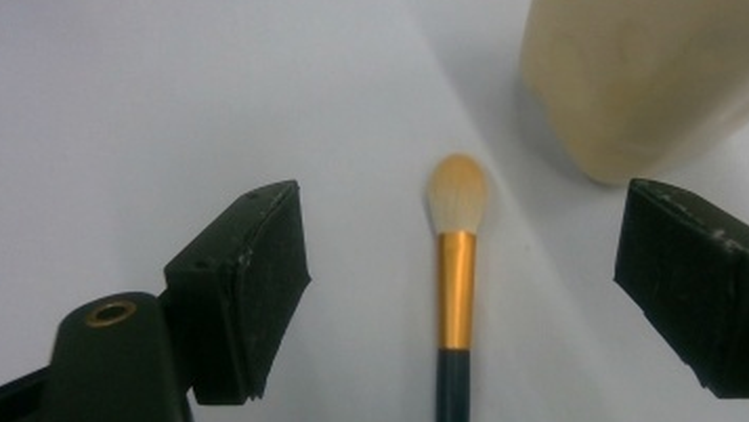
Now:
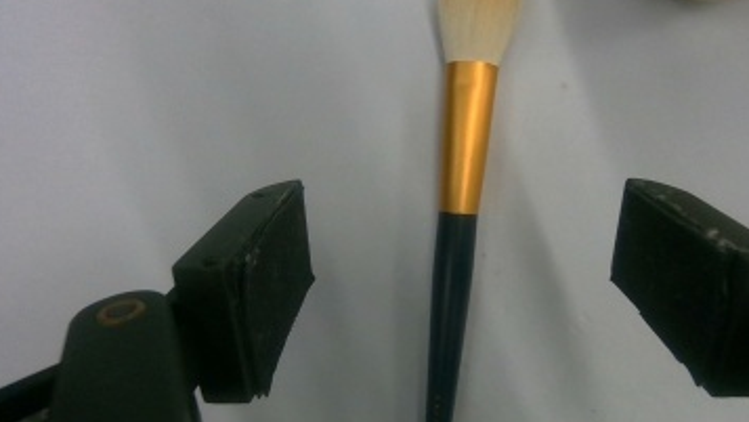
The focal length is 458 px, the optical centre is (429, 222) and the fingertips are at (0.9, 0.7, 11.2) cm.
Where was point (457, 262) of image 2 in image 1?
[456, 395]
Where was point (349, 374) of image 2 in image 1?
out of view
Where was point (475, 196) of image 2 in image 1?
[466, 333]
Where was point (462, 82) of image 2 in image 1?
[450, 247]
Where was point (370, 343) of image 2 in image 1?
out of view
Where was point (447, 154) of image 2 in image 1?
[442, 303]
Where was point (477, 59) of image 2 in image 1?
[459, 230]
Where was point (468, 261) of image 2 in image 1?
[465, 390]
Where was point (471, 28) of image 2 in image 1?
[453, 209]
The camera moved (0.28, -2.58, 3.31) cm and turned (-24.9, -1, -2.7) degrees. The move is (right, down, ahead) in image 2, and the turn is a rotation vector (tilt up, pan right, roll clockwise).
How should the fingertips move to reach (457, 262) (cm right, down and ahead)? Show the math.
In image 1: (456, 395)
Lens distortion: small
Without the rotation = (456, 395) rotated by (24.9, 1, 2.7) degrees = (459, 190)
Shift in y = 190 - 262 = -72 px
Pixels from centre = 190 - 222 = -32 px
Depth = (focal length · move down - pixels from centre · move ahead) / shift = (458 · (-2.58) - (-32) · 3.31) / (-72) = (-1181.64 - (-105.92)) / (-72) = -1075.72 / (-72) = 14.9 cm
Right of the camera = (x - centre x) · depth / focal length = (457 - 429) · 14.9 / 458 = 0.9 cm
Down from the camera = (y - centre y) · depth / focal length = (262 - 222) · 14.9 / 458 = 1.3 cm
From the fingertips = (right, down, depth) - fingertips = (0.9, 1.3, 14.9) - (0.9, 0.7, 11.2) = (0.0, 0.6, 3.7) cm
Would the fingertips close on that exact spot? no
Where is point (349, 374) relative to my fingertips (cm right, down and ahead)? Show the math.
In image 1: out of view, so can't triangulate
Estimated depth ≈ 15.9 cm
Right of the camera = (x - centre x) · depth / focal length = (349 - 429) · 15.9 / 458 = -2.8 cm
Down from the camera = (y - centre y) · depth / focal length = (374 - 222) · 15.9 / 458 = 5.3 cm
From the fingertips = (right, down, depth) - fingertips = (-2.8, 5.3, 15.9) - (0.9, 0.7, 11.2) = (-3.7, 4.6, 4.7) cm
Would the fingertips close on that exact spot? no
